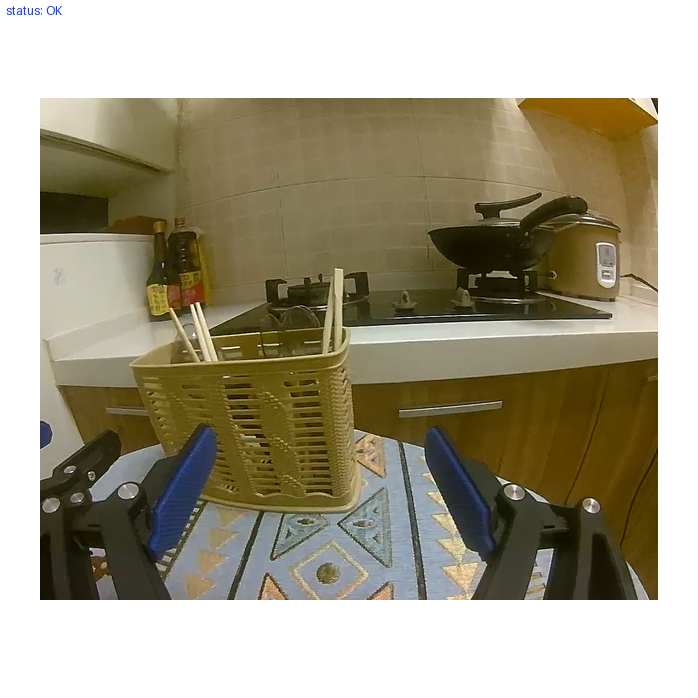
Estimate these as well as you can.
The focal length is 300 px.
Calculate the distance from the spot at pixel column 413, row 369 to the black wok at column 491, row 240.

roughly 34.9 cm

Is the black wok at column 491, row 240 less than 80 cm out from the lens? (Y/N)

Y

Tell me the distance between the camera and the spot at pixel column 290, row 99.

roughly 73.2 cm

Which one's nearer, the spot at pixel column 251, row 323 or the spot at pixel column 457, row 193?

the spot at pixel column 251, row 323

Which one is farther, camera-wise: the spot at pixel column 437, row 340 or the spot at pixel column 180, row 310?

the spot at pixel column 180, row 310

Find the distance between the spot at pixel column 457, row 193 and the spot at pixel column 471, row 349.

roughly 70.4 cm

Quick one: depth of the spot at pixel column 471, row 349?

roughly 33.7 cm

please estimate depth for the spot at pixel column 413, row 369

roughly 34.7 cm

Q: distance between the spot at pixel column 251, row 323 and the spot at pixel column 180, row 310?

roughly 37.2 cm

